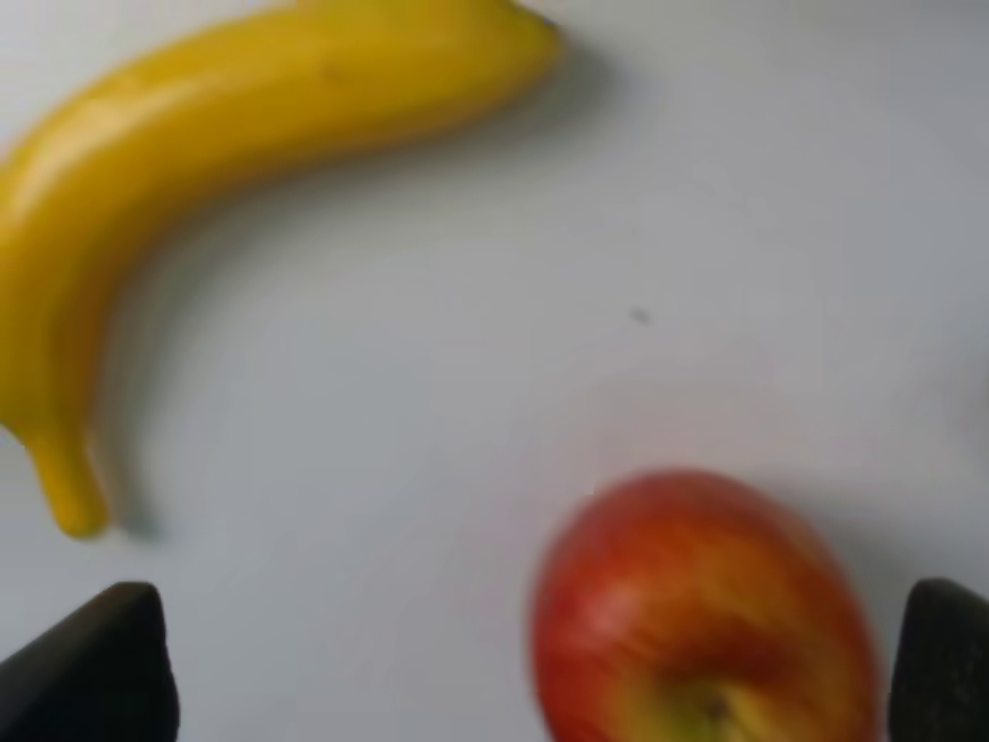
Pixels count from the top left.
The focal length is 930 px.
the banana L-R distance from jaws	0.054 metres left
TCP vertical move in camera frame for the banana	Up
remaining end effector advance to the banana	0.124 metres
